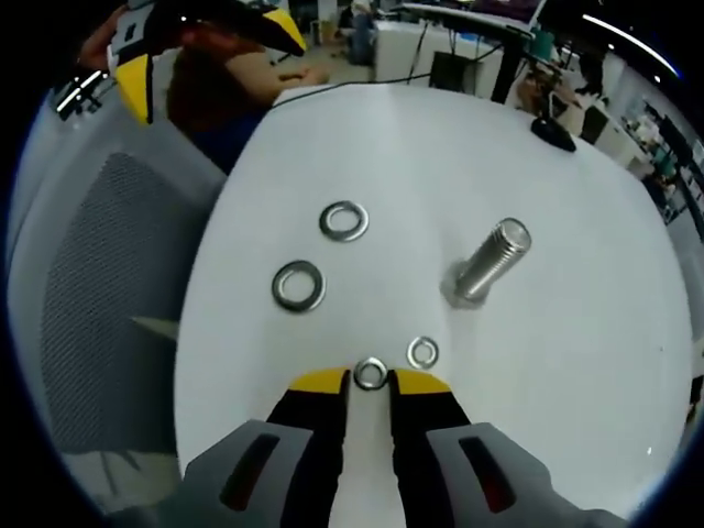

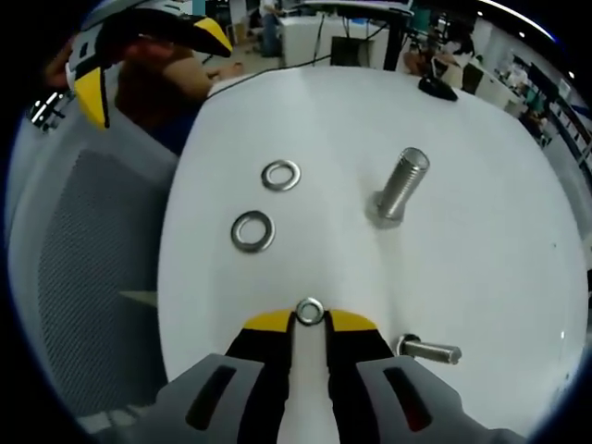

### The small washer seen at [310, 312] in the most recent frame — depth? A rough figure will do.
around 122 millimeters

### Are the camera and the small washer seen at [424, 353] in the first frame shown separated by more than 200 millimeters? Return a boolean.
false

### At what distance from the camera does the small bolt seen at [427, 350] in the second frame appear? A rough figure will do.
around 73 millimeters

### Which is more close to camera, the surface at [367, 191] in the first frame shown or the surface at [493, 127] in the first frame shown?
the surface at [367, 191] in the first frame shown

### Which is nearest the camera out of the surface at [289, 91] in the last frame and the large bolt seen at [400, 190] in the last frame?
the large bolt seen at [400, 190] in the last frame

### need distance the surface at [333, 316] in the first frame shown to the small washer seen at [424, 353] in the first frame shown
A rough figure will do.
around 58 millimeters

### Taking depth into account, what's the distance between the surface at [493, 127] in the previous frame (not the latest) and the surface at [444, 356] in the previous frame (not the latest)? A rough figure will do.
around 317 millimeters

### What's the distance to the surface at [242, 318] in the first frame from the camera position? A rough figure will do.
around 137 millimeters

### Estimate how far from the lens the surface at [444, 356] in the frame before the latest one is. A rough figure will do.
around 125 millimeters

